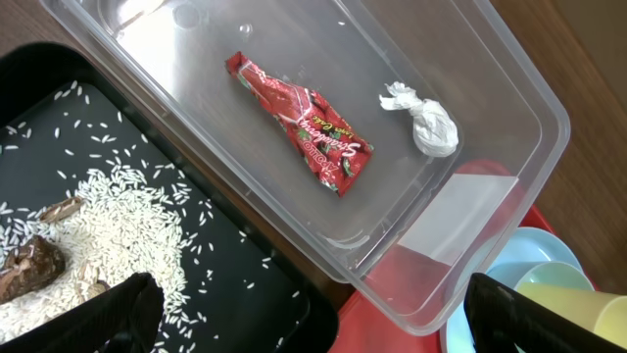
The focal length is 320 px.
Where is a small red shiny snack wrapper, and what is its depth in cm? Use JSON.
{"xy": [336, 151], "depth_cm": 26.0}
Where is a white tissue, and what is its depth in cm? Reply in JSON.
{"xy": [436, 140], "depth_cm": 27.0}
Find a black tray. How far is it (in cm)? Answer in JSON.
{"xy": [258, 315], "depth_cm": 24.8}
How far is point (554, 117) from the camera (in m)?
0.213
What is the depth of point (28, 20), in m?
0.214
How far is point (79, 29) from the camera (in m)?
0.221
